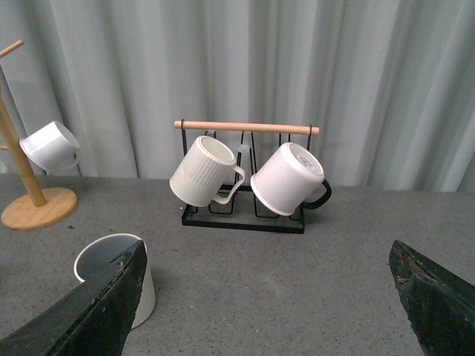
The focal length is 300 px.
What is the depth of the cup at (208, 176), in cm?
51.5
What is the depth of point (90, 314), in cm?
6.7
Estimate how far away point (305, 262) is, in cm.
47.3
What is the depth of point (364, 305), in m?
0.41
